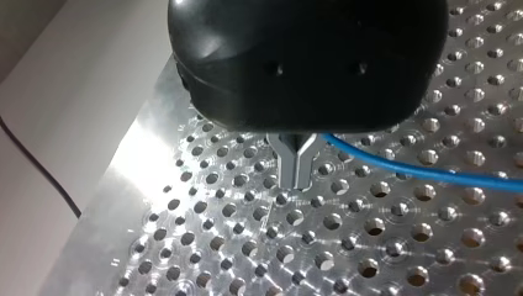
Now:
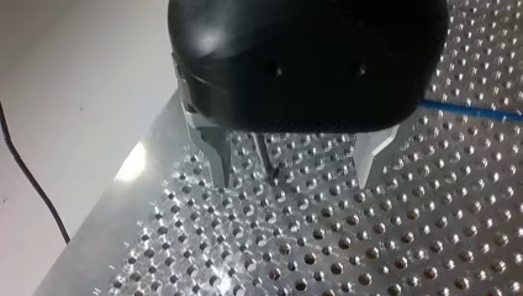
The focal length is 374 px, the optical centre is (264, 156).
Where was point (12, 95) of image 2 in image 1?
[54, 152]
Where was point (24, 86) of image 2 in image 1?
[63, 142]
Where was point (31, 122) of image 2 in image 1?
[75, 173]
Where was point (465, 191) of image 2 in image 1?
out of view
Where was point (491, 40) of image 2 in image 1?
out of view
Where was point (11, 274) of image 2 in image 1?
out of view
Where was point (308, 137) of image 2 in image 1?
hidden
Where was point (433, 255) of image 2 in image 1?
out of view
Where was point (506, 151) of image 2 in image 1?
out of view
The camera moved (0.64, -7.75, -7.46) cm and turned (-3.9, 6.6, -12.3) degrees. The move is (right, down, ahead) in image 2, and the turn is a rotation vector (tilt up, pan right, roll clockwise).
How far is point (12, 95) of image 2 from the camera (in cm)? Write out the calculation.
Match in image 1: (54, 152)
Lens distortion: small
Corrected for the turn = (54, 152) rotated by (3.9, -6.6, 12.3) degrees = (1, 72)
Parallax in y = 72 - 95 = -23 px
Pixels from centre = 72 - 156 = -84 px
Depth = (focal length * move down - pixels from centre * move ahead) / parallax = (374 * (-7.75) - (-84) * (-7.46)) / (-23) = (-2898.5 - 626.64) / (-23) = -3525.14 / (-23) = 153.3 cm
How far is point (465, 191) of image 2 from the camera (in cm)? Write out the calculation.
Match in image 1: out of view, so can't triangulate
Estimated depth ≈ 28.6 cm
